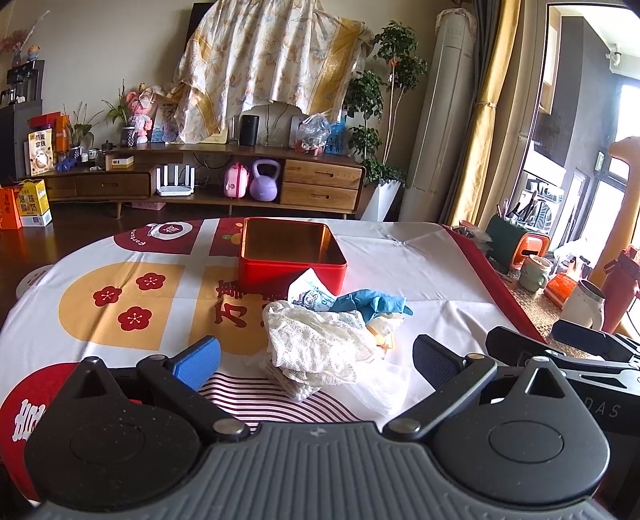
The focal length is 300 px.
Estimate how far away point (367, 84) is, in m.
1.558
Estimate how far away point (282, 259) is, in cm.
62.0
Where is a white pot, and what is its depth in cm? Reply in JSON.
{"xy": [383, 197], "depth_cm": 193.7}
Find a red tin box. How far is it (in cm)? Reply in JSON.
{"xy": [279, 250], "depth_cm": 62.9}
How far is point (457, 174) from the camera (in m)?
1.718
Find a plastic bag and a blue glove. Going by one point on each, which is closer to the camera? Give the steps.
Plastic bag: pixel (312, 134), depth ≈ 173.6 cm
Blue glove: pixel (372, 304), depth ≈ 39.0 cm
Comparison: 39.0 < 173.6
Answer: blue glove
